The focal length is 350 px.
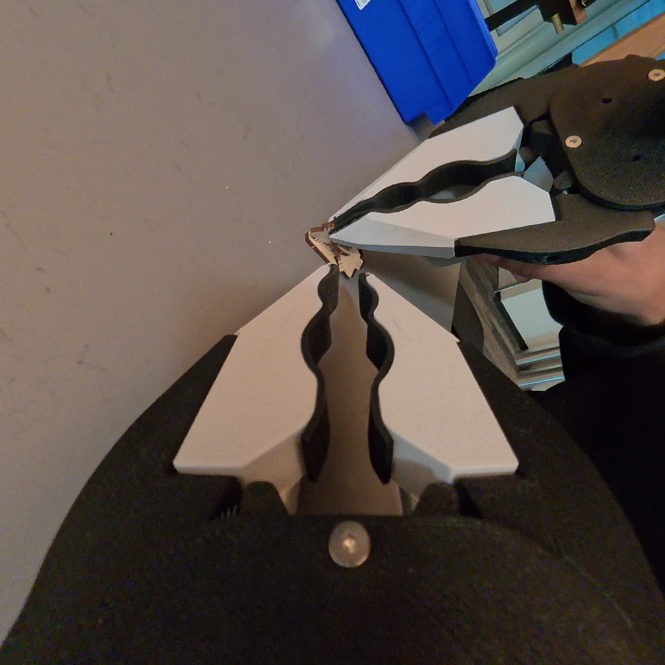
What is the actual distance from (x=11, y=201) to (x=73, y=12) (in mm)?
84

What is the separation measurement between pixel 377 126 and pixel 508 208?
0.22 meters

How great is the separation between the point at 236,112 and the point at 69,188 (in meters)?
0.10

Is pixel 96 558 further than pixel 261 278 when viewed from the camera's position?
No

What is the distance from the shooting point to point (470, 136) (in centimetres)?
15.2

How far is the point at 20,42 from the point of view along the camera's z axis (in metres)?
0.11

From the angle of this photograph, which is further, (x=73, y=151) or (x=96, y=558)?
(x=73, y=151)

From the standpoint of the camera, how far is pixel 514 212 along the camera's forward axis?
0.14 metres

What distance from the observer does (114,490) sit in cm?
6.6

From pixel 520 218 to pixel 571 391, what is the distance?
0.16 meters

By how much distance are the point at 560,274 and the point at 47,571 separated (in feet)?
0.67

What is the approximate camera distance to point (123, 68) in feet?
0.43

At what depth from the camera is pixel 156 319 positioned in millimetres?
118

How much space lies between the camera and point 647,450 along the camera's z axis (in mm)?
170

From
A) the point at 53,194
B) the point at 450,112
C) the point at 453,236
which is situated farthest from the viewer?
the point at 450,112

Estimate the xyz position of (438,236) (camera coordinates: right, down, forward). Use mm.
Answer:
(48, -44, 148)

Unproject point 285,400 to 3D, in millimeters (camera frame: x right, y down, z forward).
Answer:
(-10, 14, 80)

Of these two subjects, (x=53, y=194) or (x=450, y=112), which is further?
(x=450, y=112)

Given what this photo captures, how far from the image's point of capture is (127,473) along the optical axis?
0.224 ft

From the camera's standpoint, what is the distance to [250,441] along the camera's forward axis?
0.235 ft

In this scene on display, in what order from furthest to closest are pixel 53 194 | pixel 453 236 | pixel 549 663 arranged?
pixel 453 236 > pixel 53 194 > pixel 549 663

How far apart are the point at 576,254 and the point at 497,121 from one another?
7.2 centimetres

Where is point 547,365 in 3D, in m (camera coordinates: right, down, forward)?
(1.901, 0.260, 2.930)
